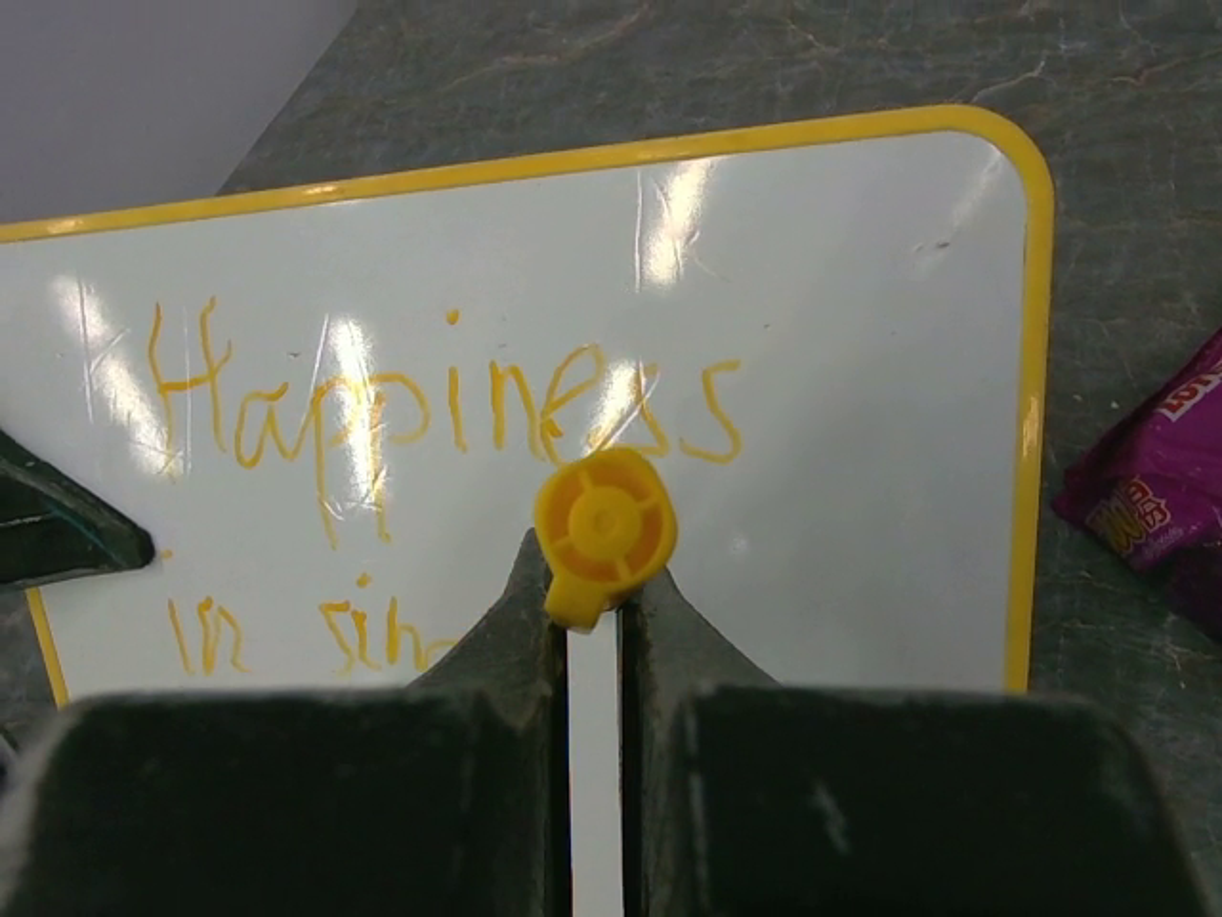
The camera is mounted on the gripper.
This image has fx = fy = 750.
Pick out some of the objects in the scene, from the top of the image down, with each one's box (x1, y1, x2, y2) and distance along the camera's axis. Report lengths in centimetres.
whiteboard with yellow frame: [0, 107, 1052, 701], 24.1 cm
purple snack bag: [1052, 332, 1222, 638], 22.9 cm

